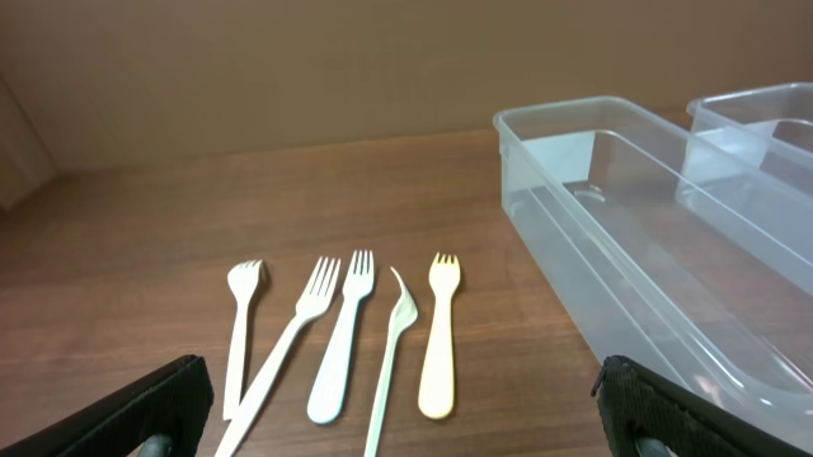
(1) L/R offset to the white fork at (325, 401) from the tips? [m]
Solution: left: 0.052
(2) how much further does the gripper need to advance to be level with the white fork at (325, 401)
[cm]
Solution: 11.9
